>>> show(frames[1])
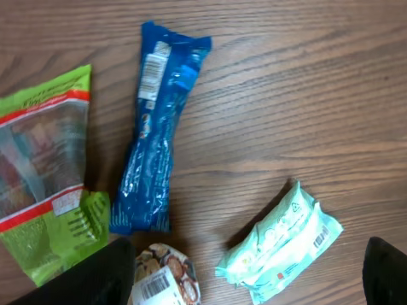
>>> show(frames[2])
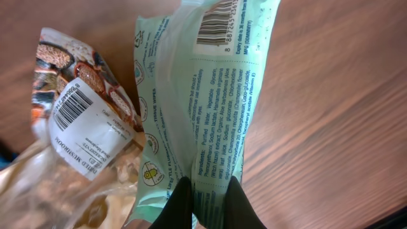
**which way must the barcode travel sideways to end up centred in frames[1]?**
left

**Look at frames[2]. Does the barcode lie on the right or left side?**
left

